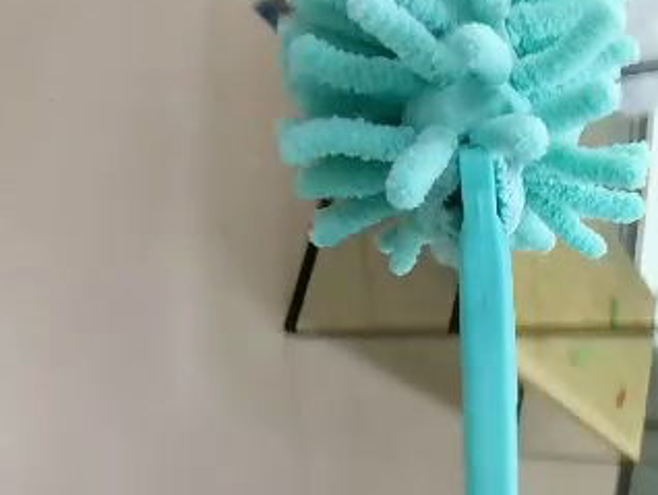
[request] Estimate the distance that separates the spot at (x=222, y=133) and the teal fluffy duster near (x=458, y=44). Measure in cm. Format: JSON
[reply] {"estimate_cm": 43.7}
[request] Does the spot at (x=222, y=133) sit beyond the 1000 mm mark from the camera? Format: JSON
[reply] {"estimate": false}
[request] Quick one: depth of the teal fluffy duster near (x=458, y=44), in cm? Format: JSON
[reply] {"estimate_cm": 13.2}
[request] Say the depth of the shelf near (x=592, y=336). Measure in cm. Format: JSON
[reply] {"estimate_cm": 62.1}
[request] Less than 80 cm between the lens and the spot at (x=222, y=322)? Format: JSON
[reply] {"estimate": true}
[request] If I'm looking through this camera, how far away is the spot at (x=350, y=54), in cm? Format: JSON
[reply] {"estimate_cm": 14.4}
